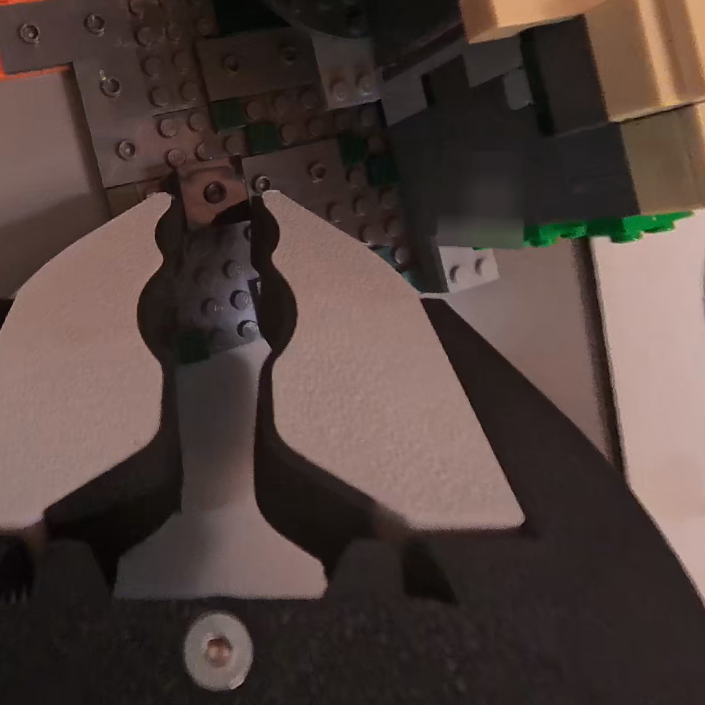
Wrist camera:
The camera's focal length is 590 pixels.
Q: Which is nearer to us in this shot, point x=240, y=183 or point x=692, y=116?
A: point x=692, y=116
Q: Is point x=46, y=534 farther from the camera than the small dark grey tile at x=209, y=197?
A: No.
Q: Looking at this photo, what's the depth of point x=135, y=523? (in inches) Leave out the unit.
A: 2.9
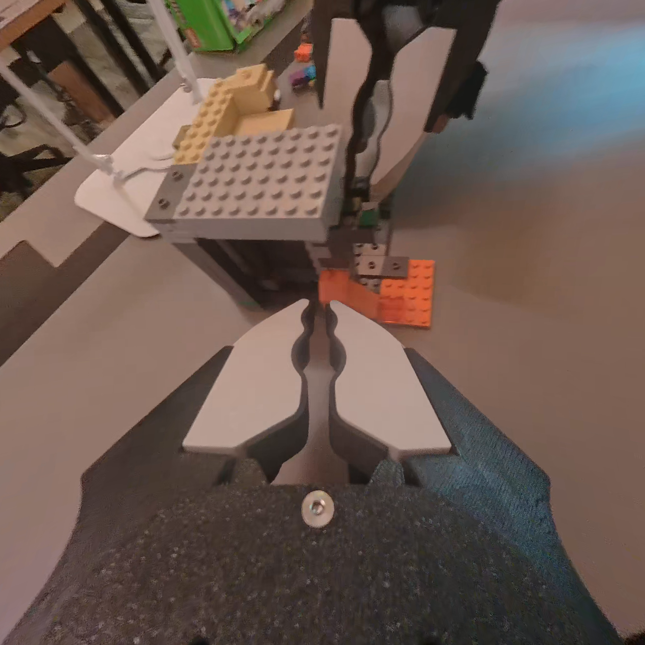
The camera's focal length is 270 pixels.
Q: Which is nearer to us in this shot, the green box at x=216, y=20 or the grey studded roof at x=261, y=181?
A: grey studded roof
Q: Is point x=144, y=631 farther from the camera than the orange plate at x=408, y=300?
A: No.
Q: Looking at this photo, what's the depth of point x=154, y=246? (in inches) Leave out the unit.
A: 10.0
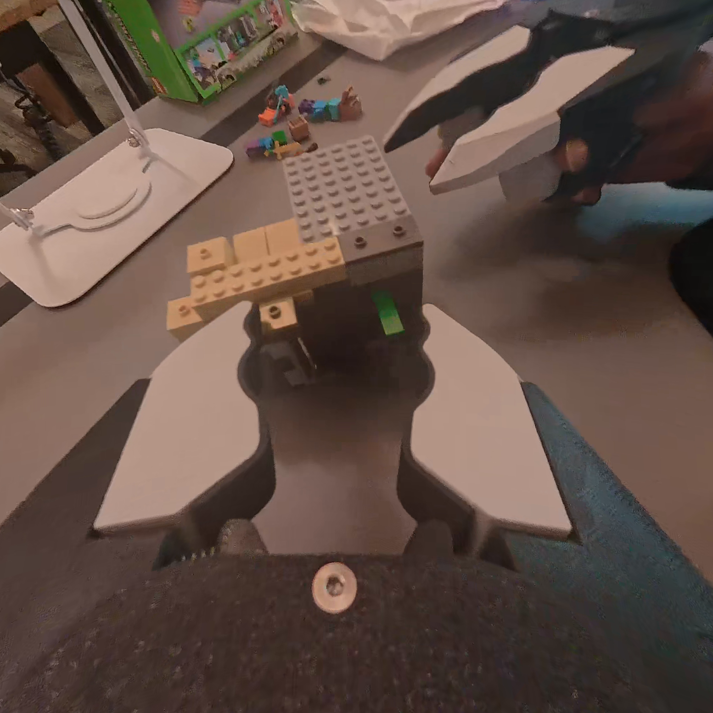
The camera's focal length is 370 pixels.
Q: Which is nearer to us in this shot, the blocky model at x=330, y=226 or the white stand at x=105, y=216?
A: blocky model
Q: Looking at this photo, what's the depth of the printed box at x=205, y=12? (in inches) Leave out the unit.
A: 15.0
